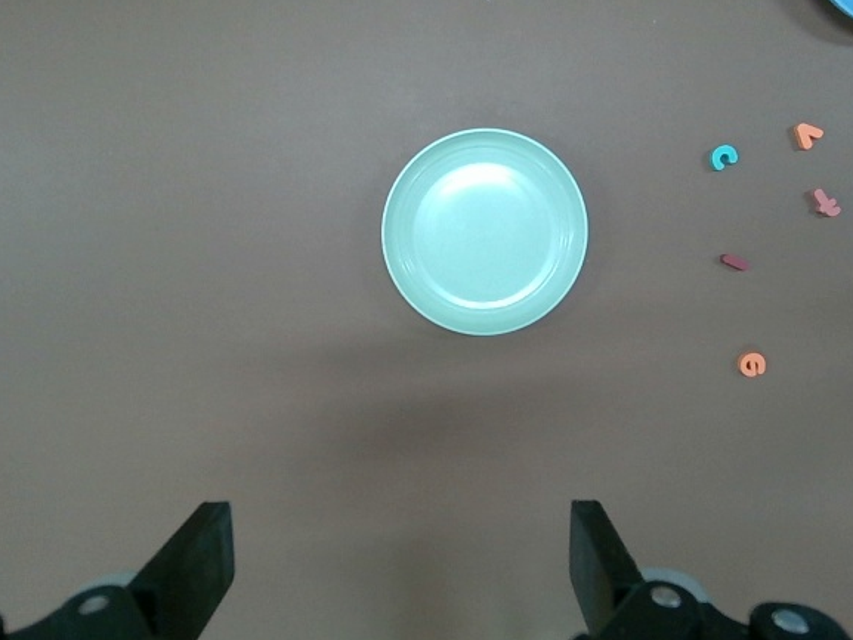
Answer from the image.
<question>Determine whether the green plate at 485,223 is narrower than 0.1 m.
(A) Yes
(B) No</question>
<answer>(B) No</answer>
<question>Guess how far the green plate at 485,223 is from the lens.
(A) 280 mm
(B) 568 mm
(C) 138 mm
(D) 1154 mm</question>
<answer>(B) 568 mm</answer>
